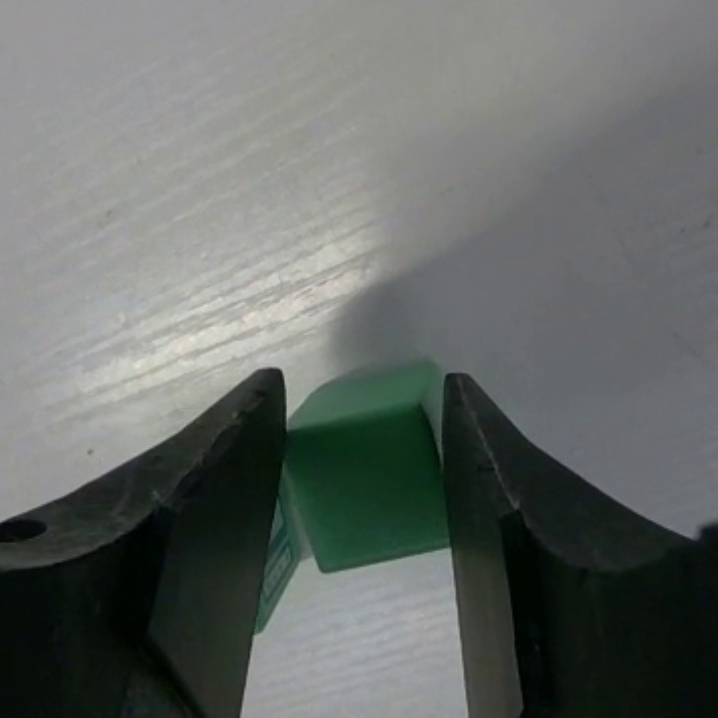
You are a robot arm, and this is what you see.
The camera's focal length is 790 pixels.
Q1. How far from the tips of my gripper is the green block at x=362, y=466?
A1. ~1.5 cm.

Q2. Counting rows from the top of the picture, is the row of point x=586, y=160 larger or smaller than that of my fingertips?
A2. Smaller.

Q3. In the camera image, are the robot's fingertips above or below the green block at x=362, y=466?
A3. Above.

